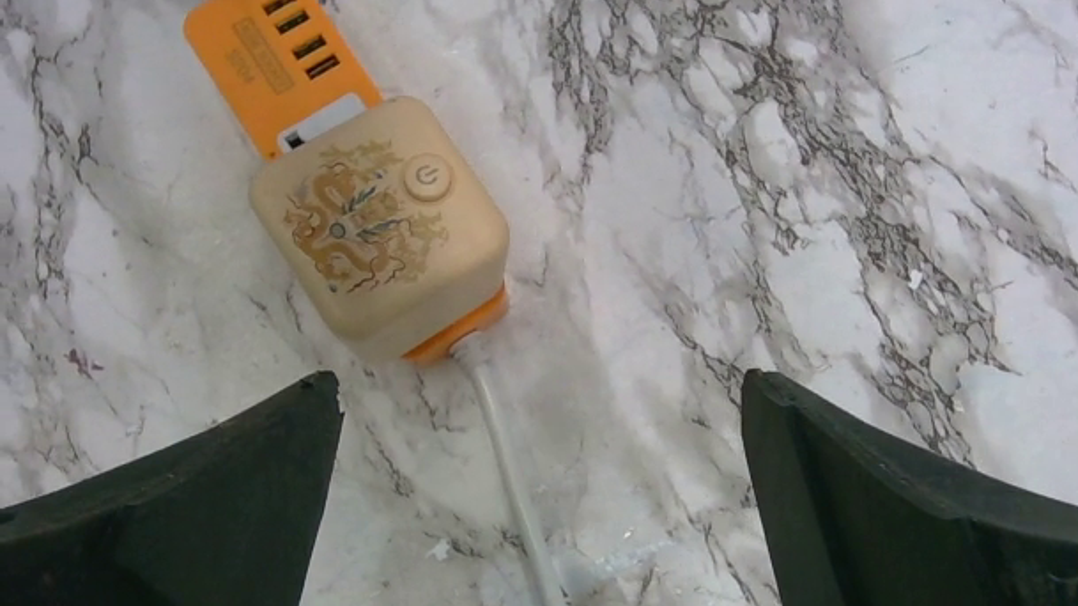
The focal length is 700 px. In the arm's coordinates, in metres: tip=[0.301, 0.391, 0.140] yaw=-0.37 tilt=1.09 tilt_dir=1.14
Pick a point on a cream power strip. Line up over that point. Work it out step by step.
Cream power strip: at (372, 204)
Where the gripper would land: (527, 420)
Gap right in the picture ≈ -0.044 m
Gap up in the picture ≈ 0.054 m
Picture right, in the arm's axes = (cos(yaw), sin(yaw)) = (cos(-0.37), sin(-0.37)) = (0.932, -0.362)
Picture up, in the arm's axes = (-sin(yaw), cos(yaw)) = (0.362, 0.932)
Move = gap right × picture right + gap up × picture up = -0.044 × (0.932, -0.362) + 0.054 × (0.362, 0.932) = (-0.021, 0.066) m
Goal = tip + move = (0.301, 0.391) + (-0.021, 0.066) = (0.280, 0.457) m
Distance to move = √((-0.021)² + 0.066²) = 0.069 m
Already lined up (within 0.02 m)? 0.069 ≥ 0.02, so no
